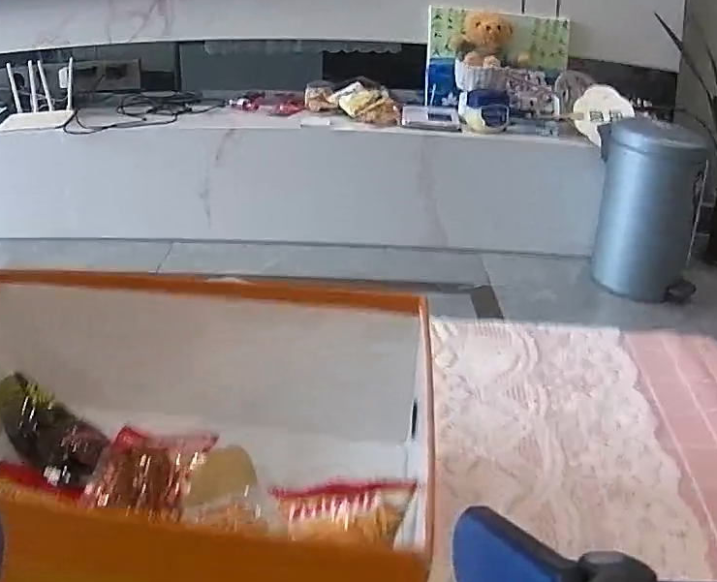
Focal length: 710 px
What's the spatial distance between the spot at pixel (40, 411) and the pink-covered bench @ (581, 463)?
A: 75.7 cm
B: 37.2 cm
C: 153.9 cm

B: 37.2 cm

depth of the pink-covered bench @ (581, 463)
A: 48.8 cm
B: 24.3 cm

A: 48.8 cm

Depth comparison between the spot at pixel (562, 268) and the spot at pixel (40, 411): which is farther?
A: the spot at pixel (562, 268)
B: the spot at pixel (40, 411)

A: the spot at pixel (562, 268)

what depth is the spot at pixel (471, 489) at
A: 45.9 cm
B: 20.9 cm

A: 45.9 cm

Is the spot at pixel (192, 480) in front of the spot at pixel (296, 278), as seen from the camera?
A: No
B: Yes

B: Yes

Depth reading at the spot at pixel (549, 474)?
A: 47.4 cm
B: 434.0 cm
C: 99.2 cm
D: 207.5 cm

A: 47.4 cm

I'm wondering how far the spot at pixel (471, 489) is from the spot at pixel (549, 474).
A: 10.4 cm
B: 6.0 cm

B: 6.0 cm

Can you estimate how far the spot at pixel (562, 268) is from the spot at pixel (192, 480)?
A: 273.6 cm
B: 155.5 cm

B: 155.5 cm

